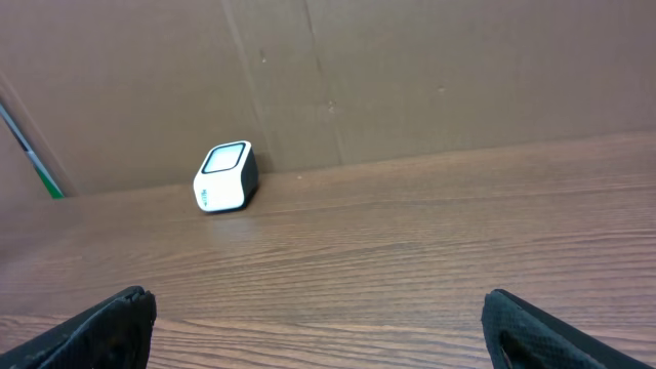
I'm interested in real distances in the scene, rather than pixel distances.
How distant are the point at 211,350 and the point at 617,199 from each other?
483mm

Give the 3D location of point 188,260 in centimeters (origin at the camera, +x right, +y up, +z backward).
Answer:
(-19.7, -11.2, -47.7)

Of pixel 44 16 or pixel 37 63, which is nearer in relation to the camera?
pixel 44 16

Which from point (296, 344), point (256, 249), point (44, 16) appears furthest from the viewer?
point (44, 16)

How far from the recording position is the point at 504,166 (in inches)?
20.25

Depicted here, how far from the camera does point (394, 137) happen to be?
620 mm

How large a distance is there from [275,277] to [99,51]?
0.625 meters

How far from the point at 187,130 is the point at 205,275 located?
0.394 metres

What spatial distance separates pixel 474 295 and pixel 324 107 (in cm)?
42.3

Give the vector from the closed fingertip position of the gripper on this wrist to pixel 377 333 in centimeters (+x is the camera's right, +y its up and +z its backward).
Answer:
(4.7, -10.0, -20.3)

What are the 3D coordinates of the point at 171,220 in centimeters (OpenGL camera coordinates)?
(-28.4, -7.0, -61.3)

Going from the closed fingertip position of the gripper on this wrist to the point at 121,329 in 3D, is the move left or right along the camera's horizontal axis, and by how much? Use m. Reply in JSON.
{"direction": "left", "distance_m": 0.047}

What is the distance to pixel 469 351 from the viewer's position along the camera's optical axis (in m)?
0.264

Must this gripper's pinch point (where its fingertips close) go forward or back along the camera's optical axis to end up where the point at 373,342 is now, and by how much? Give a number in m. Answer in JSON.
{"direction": "forward", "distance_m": 0.197}

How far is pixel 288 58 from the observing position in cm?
59.5

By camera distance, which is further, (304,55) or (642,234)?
(304,55)

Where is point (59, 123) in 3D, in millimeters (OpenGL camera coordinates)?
(-646, 145, -802)

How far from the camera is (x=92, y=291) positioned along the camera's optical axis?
45.9 cm

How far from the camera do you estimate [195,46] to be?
2.046 feet

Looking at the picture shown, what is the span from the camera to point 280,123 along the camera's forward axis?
2.157 ft

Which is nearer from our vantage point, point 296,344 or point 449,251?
point 296,344

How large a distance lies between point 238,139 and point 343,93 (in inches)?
9.71

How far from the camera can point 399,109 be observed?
1.947 ft

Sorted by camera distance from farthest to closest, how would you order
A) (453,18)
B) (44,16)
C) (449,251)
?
1. (44,16)
2. (453,18)
3. (449,251)

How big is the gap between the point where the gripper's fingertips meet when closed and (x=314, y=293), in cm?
28.0

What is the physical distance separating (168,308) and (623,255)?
48.5 cm

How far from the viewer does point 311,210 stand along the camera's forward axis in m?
0.527
